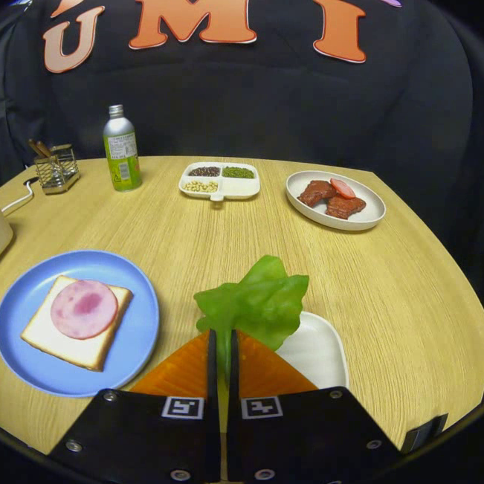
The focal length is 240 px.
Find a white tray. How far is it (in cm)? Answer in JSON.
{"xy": [236, 188], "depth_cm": 47.0}
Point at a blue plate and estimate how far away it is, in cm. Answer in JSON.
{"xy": [64, 379], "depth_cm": 15.5}
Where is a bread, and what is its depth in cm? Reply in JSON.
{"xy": [84, 353], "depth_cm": 17.4}
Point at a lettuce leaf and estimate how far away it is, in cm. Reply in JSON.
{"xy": [256, 305], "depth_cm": 15.6}
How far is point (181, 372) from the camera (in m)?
0.09
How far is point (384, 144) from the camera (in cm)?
59.8
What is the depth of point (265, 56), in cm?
48.2
